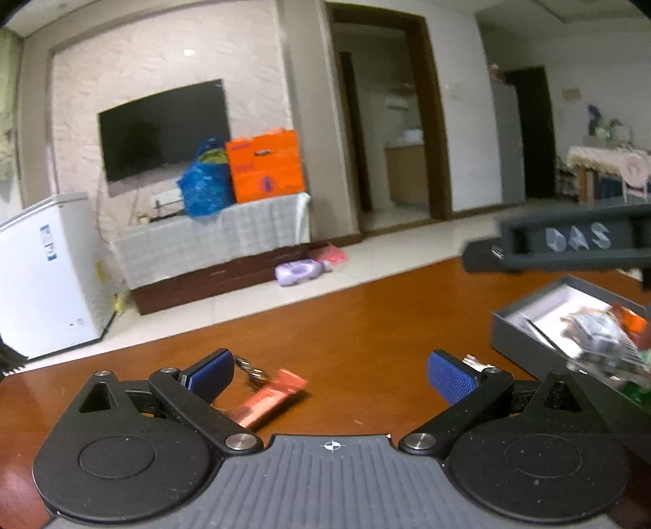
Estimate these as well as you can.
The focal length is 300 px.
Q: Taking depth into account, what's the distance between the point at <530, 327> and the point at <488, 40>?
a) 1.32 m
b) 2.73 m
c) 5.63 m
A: c) 5.63 m
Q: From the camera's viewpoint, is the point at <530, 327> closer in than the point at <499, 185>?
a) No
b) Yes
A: b) Yes
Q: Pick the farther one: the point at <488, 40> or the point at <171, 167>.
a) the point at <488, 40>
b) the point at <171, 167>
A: a) the point at <488, 40>
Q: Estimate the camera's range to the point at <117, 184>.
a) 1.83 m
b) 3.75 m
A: a) 1.83 m
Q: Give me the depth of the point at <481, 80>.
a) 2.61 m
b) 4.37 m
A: a) 2.61 m
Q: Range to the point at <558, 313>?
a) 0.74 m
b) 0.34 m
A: b) 0.34 m
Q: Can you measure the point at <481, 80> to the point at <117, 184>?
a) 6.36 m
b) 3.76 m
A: b) 3.76 m
